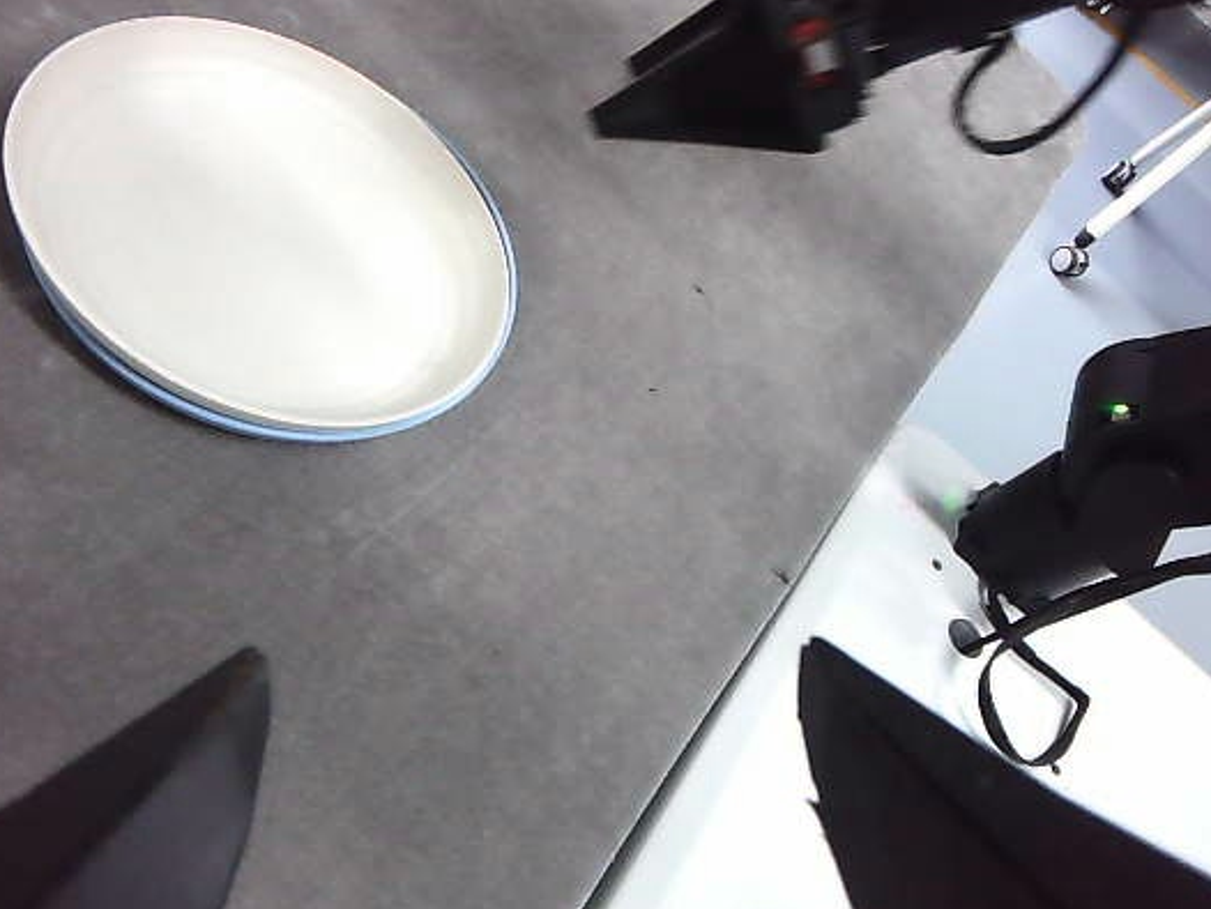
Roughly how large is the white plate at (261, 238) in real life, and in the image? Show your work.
True size ≈ 20.4 cm
Edges: (12, 112), (498, 355)
Size in the image = √((498 - 12)² + (355 - 112)²) = 543 px
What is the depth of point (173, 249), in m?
0.421
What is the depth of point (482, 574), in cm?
41.6
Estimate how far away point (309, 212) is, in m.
0.463
